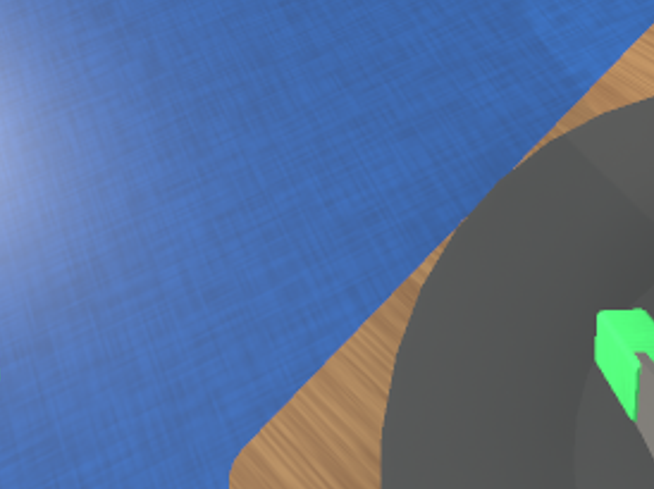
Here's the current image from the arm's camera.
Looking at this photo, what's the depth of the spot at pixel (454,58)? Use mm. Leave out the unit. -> 270
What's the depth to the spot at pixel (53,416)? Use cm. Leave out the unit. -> 24
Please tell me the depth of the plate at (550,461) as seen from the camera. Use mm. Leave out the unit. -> 209
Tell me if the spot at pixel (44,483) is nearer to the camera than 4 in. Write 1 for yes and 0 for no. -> 0
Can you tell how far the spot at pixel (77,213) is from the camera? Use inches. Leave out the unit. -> 10
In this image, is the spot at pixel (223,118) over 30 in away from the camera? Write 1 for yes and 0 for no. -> 0
